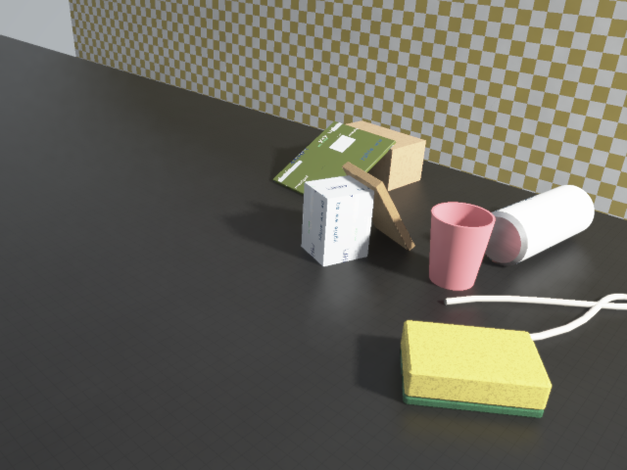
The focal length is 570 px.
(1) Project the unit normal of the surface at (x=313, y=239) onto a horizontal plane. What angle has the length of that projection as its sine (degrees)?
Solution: 90 degrees
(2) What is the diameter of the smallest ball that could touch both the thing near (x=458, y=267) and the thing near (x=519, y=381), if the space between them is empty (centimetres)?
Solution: 8.9 centimetres
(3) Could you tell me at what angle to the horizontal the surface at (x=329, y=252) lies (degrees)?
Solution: 90 degrees
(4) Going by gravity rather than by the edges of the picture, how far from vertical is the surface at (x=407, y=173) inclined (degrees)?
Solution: 0 degrees
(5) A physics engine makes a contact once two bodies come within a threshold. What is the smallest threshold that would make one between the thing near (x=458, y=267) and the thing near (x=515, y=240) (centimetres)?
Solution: 3.1 centimetres
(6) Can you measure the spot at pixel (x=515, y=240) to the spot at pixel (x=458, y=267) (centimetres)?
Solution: 7.4 centimetres
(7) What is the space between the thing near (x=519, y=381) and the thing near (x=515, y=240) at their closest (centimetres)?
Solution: 13.3 centimetres
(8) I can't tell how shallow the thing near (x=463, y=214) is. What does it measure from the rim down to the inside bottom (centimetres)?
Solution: 6.1 centimetres
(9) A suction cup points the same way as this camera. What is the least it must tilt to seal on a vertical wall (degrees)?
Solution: 26 degrees
